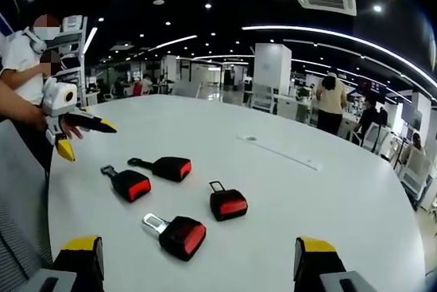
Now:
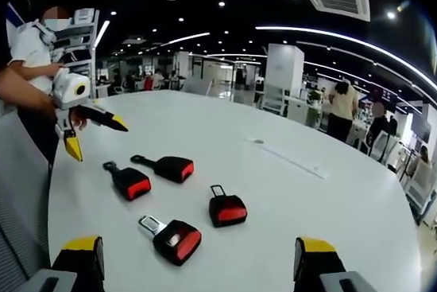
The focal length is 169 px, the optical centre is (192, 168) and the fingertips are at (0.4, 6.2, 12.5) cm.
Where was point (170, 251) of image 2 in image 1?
[177, 247]
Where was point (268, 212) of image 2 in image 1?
[266, 204]
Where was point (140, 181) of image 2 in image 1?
[139, 182]
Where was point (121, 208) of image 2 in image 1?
[123, 209]
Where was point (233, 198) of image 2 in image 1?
[233, 192]
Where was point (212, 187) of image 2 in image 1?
[211, 183]
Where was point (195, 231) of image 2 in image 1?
[200, 225]
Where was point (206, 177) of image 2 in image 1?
[204, 175]
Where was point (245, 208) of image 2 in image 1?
[245, 201]
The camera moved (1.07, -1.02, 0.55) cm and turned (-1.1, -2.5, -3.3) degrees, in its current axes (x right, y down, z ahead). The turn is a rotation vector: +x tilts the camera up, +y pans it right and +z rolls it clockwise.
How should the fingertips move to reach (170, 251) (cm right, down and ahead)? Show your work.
In image 1: (177, 247)
Lens distortion: small
Corrected for the turn = (177, 247) rotated by (1.1, 2.5, 3.3) degrees = (180, 242)
Parallax in x = 180 − 170 = 10 px
Pixels from centre = 180 − 192 = -12 px
Depth = (focal length × move right − pixels from centre × move ahead) / parallax = (169 × 1.07 − (-12) × 0.55) / 10 = (180.83 − (-6.6)) / 10 = 187.43 / 10 = 18.7 cm
Right of the camera ≈ -2.7 cm
Down from the camera ≈ 10.1 cm
From the fingertips = (right, down, depth) − fingertips = (-2.7, 10.1, 18.7) − (0.4, 6.2, 12.5) = (-3.1, 3.9, 6.2) cm
Is that point where the fingertips would close? no
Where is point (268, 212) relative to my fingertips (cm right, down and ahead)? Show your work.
In image 1: (266, 204)
Lens distortion: too large to triangulate
Depth by eye ≈ 27.8 cm
Right of the camera ≈ 13.6 cm
Down from the camera ≈ 7.8 cm
From the fingertips = (right, down, depth) − fingertips = (13.6, 7.8, 27.8) − (0.4, 6.2, 12.5) = (13.2, 1.6, 15.3) cm
Is that point where the fingertips would close? no
